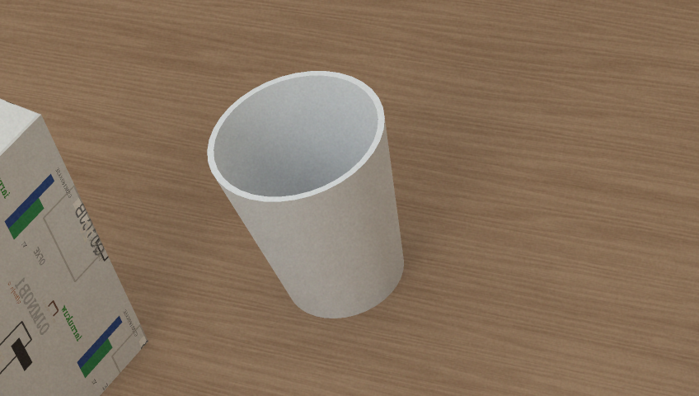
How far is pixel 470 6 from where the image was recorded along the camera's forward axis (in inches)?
45.47

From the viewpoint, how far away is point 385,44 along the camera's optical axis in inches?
45.27

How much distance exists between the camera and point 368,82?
1.133 m

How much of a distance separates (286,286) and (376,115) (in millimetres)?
96

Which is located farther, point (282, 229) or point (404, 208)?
point (404, 208)

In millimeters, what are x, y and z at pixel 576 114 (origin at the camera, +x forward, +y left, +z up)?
(1079, -112, 41)

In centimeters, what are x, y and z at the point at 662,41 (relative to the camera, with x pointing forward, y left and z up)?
(110.1, -15.7, 7.9)

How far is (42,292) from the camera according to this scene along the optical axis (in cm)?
97.1

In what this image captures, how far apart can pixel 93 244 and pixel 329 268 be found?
107 mm

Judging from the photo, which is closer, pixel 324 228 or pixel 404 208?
pixel 324 228

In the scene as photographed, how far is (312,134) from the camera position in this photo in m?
1.025

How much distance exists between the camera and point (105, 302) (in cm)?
100.8

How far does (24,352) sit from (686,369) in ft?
0.959

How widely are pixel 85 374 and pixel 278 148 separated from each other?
138 millimetres

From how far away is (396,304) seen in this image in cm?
102.1

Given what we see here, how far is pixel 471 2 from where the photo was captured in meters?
1.156

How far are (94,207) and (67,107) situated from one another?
0.273 ft

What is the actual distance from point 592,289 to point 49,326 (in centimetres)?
24.7

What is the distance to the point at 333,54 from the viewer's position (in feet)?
3.789

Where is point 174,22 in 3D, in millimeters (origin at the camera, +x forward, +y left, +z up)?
(1205, 97, 97)

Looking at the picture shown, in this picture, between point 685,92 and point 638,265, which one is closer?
point 638,265
